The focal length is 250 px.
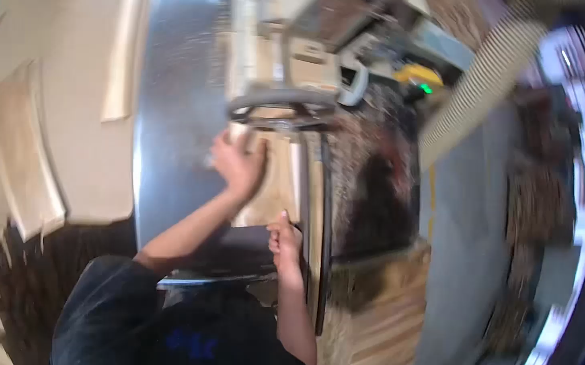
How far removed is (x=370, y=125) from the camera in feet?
2.393

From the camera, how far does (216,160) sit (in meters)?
0.524

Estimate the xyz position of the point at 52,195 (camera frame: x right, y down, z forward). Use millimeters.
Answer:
(-584, 45, 393)

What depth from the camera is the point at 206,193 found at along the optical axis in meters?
0.577

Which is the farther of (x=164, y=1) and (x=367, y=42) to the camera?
(x=164, y=1)

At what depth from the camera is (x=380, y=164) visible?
0.739 metres

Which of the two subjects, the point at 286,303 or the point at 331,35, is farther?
the point at 286,303

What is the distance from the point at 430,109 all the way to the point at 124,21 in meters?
1.055

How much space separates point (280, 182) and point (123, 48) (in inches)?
22.06

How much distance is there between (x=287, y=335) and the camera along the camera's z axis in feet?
1.397

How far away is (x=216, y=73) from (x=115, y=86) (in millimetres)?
272

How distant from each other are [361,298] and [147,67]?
125.9 centimetres

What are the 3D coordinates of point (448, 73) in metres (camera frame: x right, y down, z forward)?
(0.485, -0.309, 0.581)

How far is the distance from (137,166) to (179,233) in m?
0.250

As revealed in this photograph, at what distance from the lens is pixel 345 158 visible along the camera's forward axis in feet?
2.277

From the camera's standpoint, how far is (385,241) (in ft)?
2.512

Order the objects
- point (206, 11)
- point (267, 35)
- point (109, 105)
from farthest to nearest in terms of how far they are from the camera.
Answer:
point (206, 11) > point (109, 105) > point (267, 35)

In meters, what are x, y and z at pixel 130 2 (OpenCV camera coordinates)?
(-0.445, -0.528, 0.454)

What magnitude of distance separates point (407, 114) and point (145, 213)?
869 millimetres

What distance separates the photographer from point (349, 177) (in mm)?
699

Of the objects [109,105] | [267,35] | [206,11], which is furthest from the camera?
[206,11]

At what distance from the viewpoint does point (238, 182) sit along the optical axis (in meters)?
0.494
